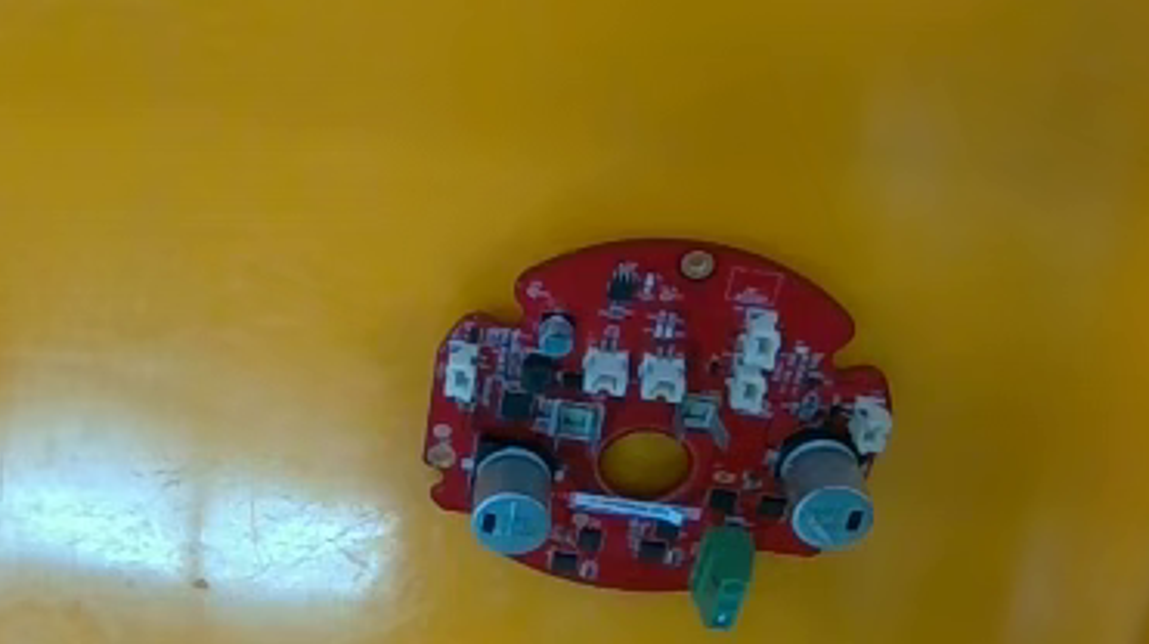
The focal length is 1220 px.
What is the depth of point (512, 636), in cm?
27.7
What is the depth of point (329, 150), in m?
0.234
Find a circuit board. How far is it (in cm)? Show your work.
Location: (741, 366)
Opposite edges: (428, 414), (890, 414)
Apparent size = 890 - 428 = 462 px
Actual size ~ 9.2 cm
Depth = focal length * actual size / apparent size = 1220 * 9.2 / 462 = 24.3 cm
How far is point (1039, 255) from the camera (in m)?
0.240
